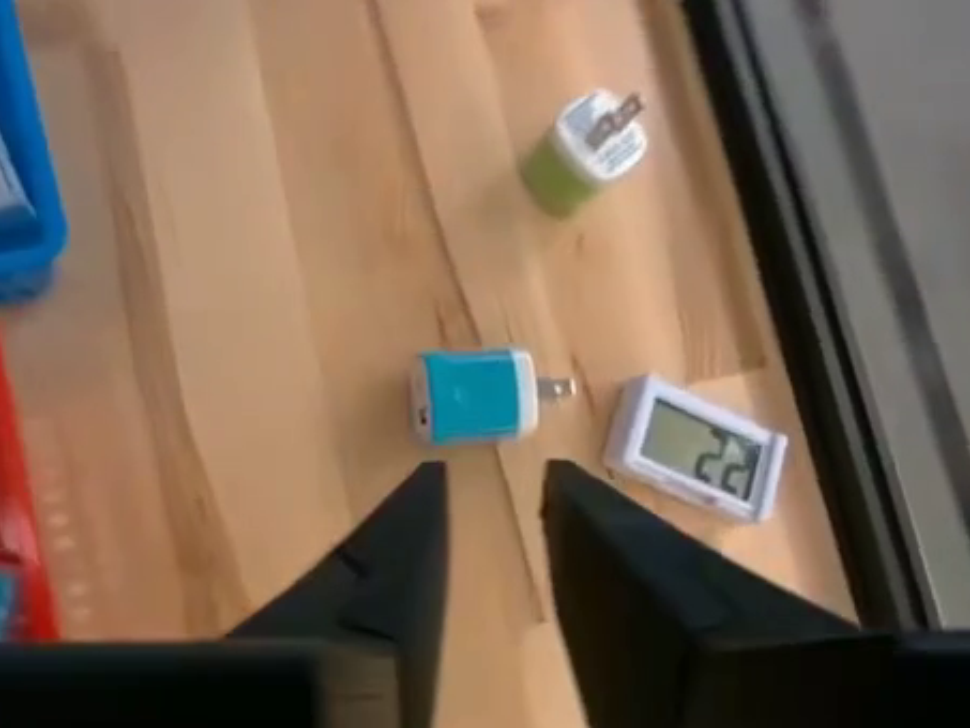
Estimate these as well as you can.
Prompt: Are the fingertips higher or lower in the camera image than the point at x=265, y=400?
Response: Lower.

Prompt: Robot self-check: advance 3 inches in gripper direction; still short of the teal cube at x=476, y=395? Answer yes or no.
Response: Yes.

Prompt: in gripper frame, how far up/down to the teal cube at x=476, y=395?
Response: 1.0 inches down.

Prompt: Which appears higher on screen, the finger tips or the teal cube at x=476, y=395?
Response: The teal cube at x=476, y=395.

